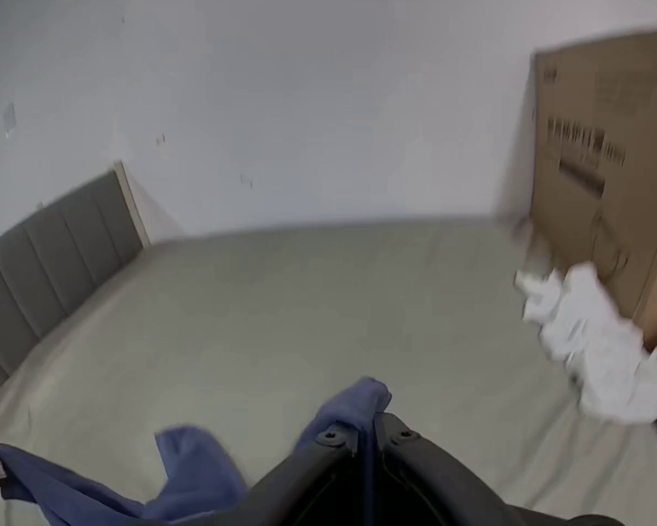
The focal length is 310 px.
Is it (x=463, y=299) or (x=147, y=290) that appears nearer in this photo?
(x=463, y=299)

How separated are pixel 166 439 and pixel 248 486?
164mm

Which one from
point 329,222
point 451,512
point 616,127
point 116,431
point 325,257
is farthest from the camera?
point 329,222

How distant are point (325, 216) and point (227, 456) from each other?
80.4 centimetres

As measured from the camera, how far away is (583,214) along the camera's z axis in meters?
0.484

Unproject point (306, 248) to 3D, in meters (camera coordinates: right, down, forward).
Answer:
(-0.063, -0.041, 0.894)

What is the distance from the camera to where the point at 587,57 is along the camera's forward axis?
0.363 metres

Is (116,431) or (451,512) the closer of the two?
(451,512)

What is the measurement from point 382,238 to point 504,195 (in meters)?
0.413

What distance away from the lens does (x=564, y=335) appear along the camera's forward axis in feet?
1.273

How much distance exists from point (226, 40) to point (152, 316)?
85.4 centimetres

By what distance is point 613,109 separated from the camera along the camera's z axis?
324 millimetres

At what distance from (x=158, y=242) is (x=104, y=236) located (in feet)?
0.924

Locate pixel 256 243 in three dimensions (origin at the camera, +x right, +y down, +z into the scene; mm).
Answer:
(-233, -63, 995)

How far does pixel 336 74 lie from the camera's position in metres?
0.803

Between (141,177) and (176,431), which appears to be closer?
(176,431)

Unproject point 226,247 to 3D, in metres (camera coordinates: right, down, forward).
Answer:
(-0.347, -0.054, 1.024)

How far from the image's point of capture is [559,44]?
1.844 feet

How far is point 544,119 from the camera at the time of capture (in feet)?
2.092

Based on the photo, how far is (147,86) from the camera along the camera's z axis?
3.108ft

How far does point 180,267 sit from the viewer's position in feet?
3.161

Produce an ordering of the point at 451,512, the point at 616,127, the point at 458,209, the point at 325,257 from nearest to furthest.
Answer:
the point at 451,512 → the point at 616,127 → the point at 325,257 → the point at 458,209

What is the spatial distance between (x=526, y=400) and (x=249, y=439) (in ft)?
1.291
